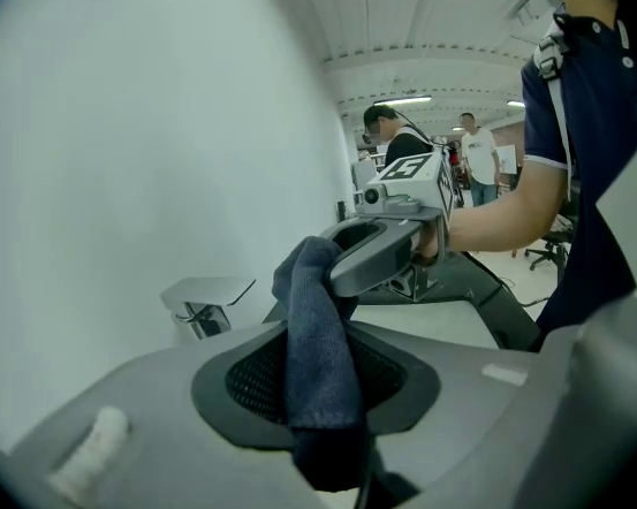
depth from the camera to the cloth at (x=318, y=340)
9.1 cm
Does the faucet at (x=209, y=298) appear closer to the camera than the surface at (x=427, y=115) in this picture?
yep
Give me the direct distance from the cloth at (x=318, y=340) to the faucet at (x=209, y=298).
8.6 cm
